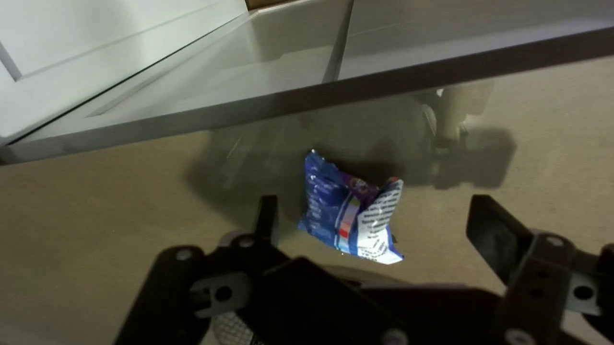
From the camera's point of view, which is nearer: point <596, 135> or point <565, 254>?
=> Point <565, 254>
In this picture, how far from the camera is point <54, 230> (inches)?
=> Roughly 9.9 inches
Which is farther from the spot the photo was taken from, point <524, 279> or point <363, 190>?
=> Point <363, 190>
